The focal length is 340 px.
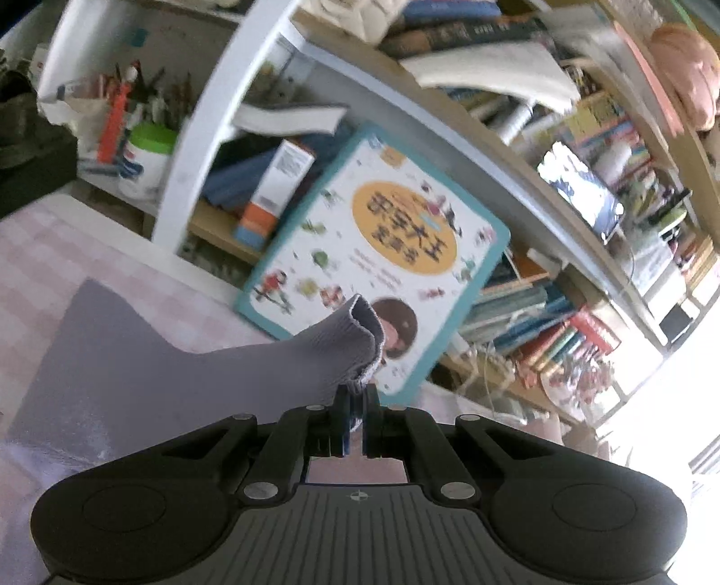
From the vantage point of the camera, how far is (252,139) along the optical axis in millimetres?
404

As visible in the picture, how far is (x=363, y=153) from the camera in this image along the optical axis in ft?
1.22

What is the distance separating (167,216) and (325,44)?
289mm

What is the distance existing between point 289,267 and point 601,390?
696 millimetres

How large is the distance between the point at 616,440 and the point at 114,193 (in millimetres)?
1077

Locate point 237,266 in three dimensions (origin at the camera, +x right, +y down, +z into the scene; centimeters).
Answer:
(-17.7, -6.5, 45.8)

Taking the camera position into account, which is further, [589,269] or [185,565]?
[589,269]

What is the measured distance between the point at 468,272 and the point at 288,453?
37.5 centimetres

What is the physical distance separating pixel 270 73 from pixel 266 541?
55.4cm

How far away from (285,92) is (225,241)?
0.32 meters

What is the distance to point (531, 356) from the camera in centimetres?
58.8

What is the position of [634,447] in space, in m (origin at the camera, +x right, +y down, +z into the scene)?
(0.620, 0.310, 0.527)

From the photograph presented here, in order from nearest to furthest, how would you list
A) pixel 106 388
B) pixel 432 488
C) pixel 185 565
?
pixel 185 565 < pixel 432 488 < pixel 106 388

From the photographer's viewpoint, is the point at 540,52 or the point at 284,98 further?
the point at 284,98

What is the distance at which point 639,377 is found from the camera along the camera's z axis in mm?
564

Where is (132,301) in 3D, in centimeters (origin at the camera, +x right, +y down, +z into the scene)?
(-23.6, -1.0, 28.8)

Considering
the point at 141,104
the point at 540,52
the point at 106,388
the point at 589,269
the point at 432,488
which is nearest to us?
the point at 432,488

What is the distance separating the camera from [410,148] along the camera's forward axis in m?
0.38

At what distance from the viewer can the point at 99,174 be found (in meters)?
0.38

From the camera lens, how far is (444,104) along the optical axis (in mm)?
305

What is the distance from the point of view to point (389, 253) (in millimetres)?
387

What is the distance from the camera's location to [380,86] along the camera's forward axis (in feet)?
1.26
